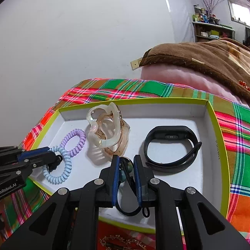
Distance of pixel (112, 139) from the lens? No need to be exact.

Approximately 12 cm

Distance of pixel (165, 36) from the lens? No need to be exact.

Approximately 105 cm

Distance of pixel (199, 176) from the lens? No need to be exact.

Approximately 10 cm

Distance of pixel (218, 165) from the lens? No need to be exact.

Approximately 9 cm

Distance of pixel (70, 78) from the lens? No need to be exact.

Approximately 77 cm

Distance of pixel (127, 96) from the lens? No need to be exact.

Approximately 23 cm

